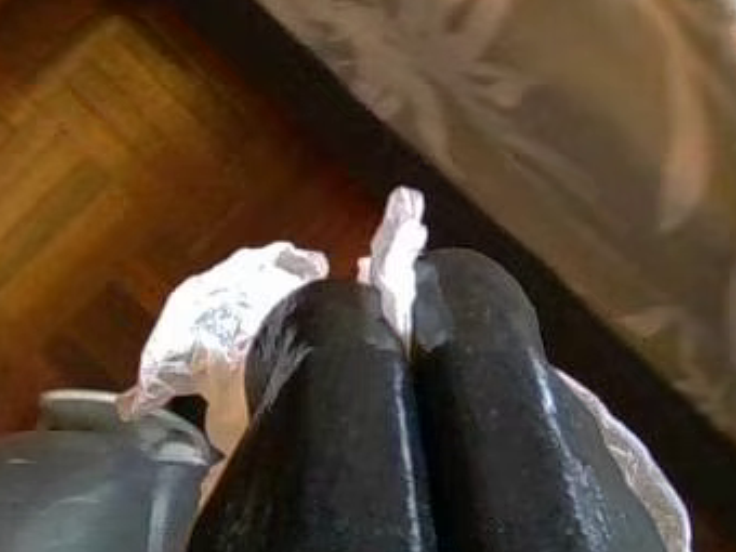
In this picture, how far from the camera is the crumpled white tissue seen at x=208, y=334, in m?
Looks like 0.123m.
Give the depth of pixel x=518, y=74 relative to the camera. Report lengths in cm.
I'd say 36.1cm.
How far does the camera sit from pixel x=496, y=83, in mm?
I'd say 374mm.
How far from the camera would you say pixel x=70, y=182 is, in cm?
Around 67.6cm.
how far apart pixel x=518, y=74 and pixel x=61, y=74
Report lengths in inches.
About 17.3in apart.
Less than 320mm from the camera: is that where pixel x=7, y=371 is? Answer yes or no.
no
